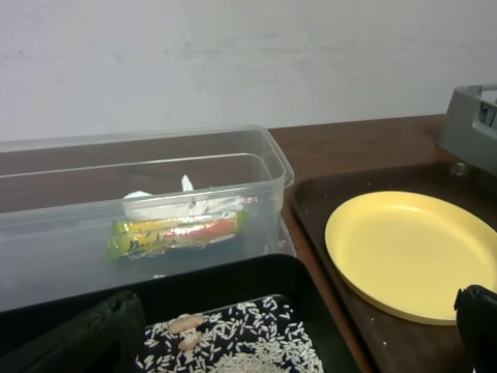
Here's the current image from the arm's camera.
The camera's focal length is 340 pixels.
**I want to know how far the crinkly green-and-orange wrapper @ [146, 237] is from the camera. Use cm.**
approximately 25.9 cm

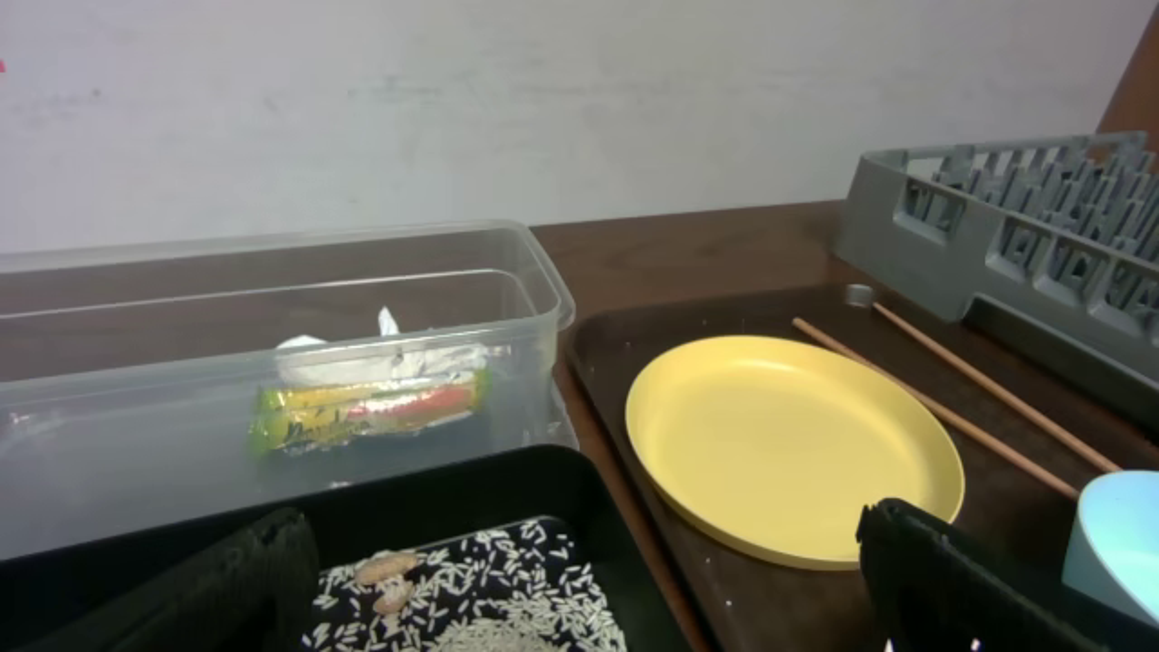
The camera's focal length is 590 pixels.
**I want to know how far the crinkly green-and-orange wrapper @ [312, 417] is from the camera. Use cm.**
approximately 25.7 cm

